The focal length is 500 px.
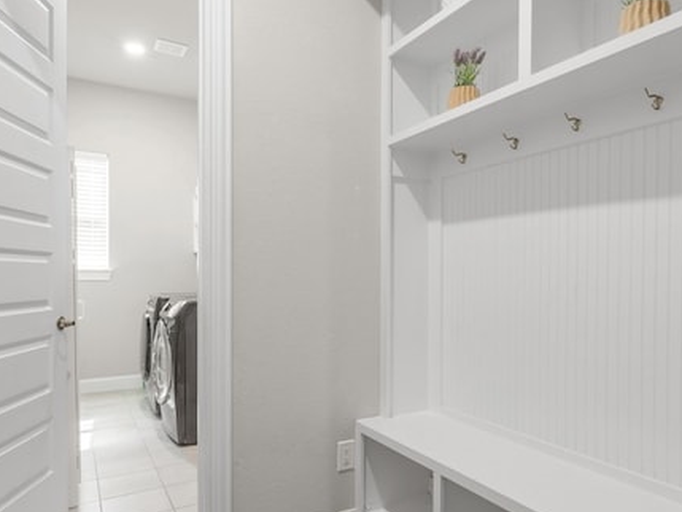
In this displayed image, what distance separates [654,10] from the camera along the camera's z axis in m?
1.18

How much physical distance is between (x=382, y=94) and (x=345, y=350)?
109cm

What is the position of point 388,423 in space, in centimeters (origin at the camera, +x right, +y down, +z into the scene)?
(19, 67, 197)

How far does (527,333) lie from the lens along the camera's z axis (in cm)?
171

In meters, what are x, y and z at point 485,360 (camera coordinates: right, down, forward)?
(0.56, 0.40, 1.88)

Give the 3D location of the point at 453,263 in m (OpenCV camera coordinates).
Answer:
(0.47, 0.03, 2.07)

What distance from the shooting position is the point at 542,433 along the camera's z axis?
5.34 ft

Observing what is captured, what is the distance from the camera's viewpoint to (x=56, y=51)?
2182mm

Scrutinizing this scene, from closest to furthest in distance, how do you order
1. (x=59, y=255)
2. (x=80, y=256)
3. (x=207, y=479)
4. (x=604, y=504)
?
(x=604, y=504)
(x=207, y=479)
(x=59, y=255)
(x=80, y=256)

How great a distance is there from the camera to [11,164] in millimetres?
1875

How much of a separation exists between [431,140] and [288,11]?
0.74 meters

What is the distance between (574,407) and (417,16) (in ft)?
5.67

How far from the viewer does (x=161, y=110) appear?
4.92 m

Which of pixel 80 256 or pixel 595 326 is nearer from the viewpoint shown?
pixel 595 326

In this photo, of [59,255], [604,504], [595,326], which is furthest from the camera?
[59,255]

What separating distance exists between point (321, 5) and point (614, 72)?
3.99ft

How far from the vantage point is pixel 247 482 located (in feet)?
6.03

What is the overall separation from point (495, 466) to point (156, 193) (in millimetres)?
4198

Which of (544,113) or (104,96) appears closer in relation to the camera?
(544,113)

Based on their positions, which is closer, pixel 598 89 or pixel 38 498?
pixel 598 89

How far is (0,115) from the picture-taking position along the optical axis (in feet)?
6.02

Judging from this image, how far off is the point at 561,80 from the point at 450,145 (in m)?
0.71

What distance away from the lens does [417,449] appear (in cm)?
168
